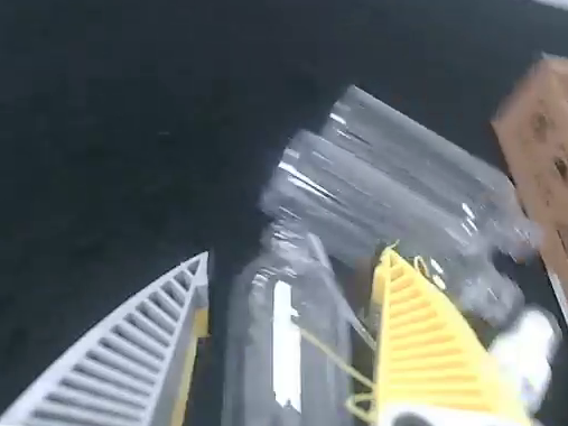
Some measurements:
Depth comparison of point x=326, y=0 and point x=537, y=156: the farther is point x=326, y=0.
The 3D distance between point x=326, y=0 and point x=450, y=330 comes to 0.324 m.
Along the camera's viewing axis, point x=95, y=96 is 0.262 m out.
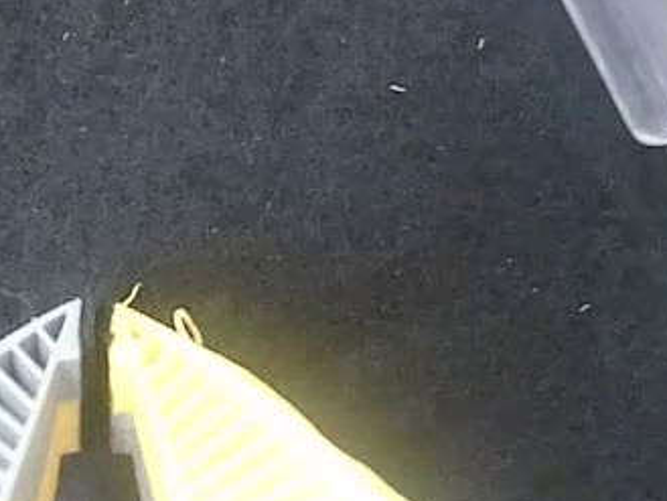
Depth comparison of point x=159, y=447 and point x=118, y=130: the farther is point x=118, y=130.
The 3D distance between point x=207, y=493 and point x=469, y=155 comes to 0.067 m.
Along the camera's viewing axis, point x=207, y=493 is 0.096 m out.
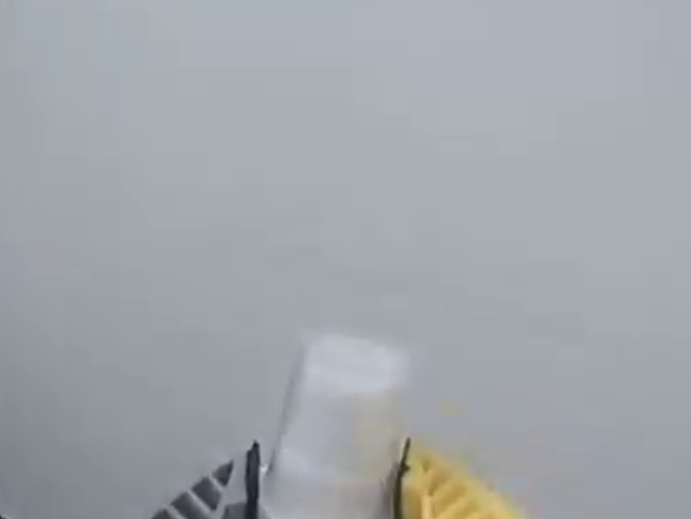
The 3D distance between point x=222, y=113 and point x=4, y=439 comes to 0.647 m.
Along the camera's viewing axis, point x=604, y=117 is 0.659 m out.
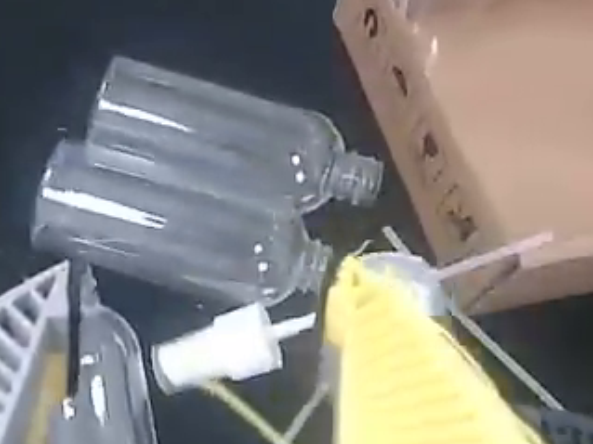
The 3D distance between point x=34, y=335 and point x=205, y=426 comes to 0.210 m.
Along the camera's viewing axis, point x=495, y=324 is 0.347 m out.
